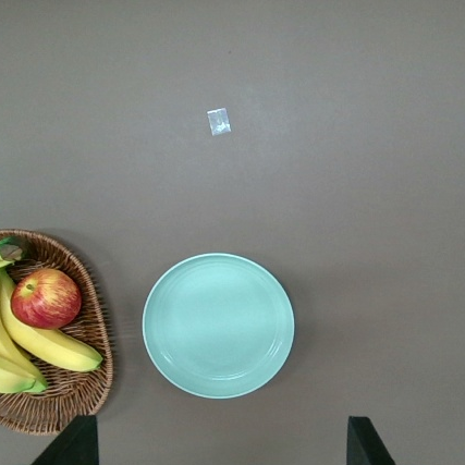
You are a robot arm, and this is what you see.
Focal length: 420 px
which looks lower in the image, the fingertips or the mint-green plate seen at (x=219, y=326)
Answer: The fingertips are lower in the image.
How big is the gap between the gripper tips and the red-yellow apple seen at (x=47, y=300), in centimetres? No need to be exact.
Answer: About 41 cm straight-line.
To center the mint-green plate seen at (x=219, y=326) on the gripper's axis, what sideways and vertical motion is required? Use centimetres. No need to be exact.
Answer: Shift 3 cm to the left and 6 cm down.
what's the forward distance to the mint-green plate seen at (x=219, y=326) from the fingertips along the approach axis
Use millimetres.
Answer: 406 mm or so.
